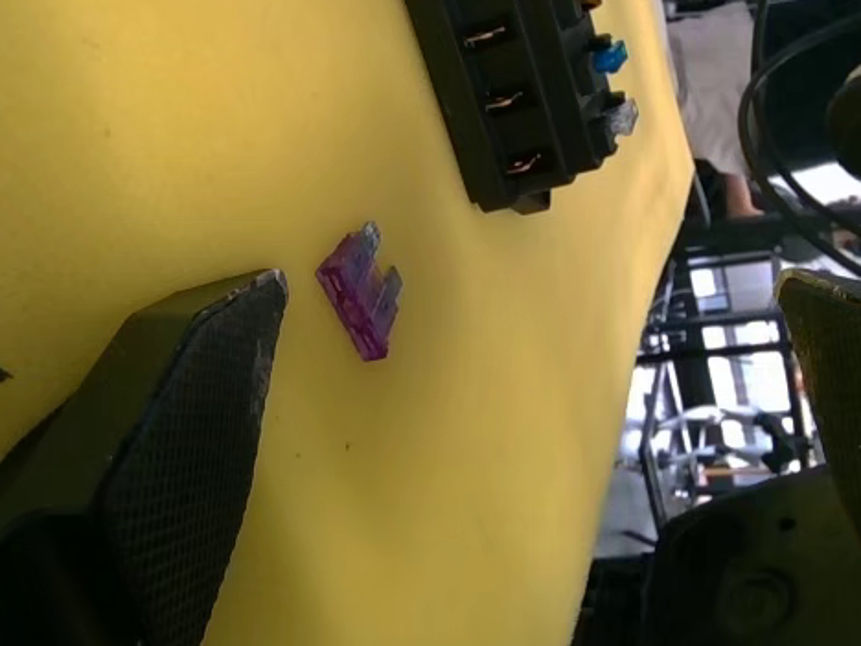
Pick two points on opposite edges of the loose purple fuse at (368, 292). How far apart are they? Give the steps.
Physical size ≈ 1.7 cm
Opposite edges: (341, 241), (390, 332)
Apparent size = √((390 - 341)² + (332 - 241)²) = 103 px
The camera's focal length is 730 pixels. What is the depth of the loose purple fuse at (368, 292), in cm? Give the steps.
Distance = focal length · physical size / apparent size = 730 · 1.7 / 103 = 12.0 cm
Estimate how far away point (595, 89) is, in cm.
17.3
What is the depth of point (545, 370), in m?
0.194
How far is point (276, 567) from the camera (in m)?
0.090
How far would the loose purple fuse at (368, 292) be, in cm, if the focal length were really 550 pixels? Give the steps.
Distance = focal length · physical size / apparent size = 550 · 1.7 / 103 = 9.1 cm
